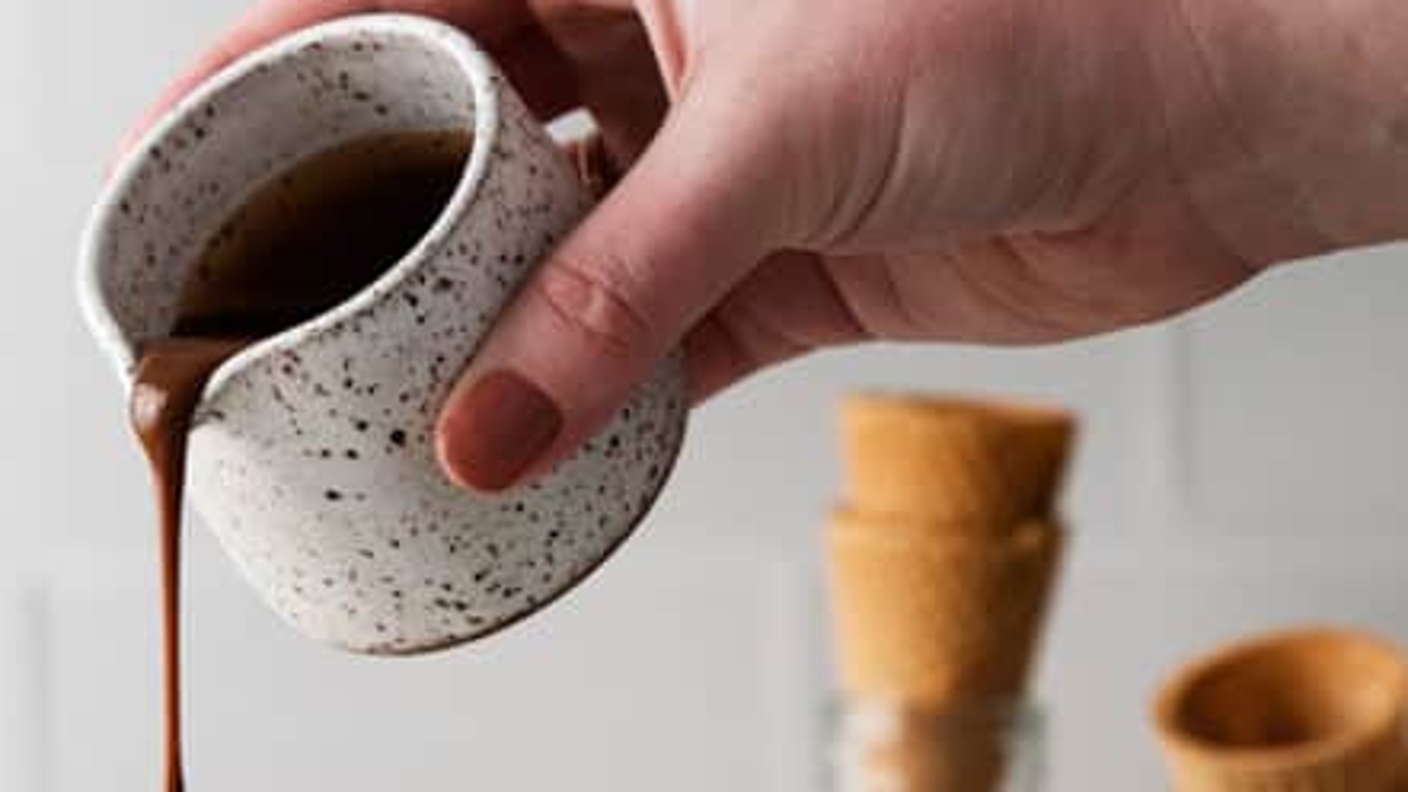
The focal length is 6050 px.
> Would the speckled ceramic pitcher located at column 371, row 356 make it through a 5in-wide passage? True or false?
True.
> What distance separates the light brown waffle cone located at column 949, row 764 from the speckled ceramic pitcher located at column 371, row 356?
37.3cm.
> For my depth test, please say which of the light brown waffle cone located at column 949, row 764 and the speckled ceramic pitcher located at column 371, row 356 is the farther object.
The light brown waffle cone.
